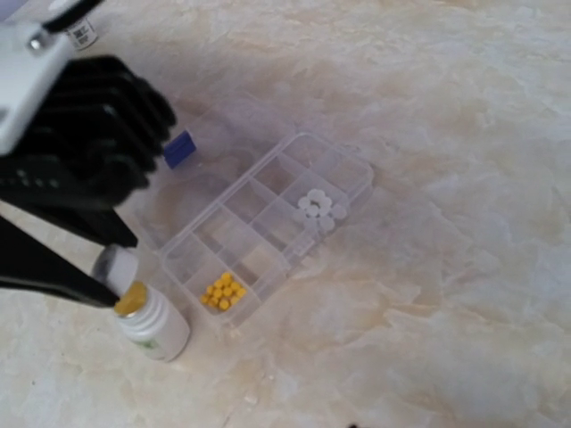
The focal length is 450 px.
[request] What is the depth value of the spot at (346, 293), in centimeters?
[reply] Approximately 24.2 centimeters.
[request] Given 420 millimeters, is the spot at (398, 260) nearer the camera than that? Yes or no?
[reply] Yes.
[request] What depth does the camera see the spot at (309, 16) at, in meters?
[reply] Approximately 0.401 meters.
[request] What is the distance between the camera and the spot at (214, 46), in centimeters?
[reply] Approximately 40.9 centimeters.
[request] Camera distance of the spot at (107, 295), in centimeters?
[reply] Approximately 19.2 centimeters.
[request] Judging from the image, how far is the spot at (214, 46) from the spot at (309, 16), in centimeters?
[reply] Approximately 9.3 centimeters.
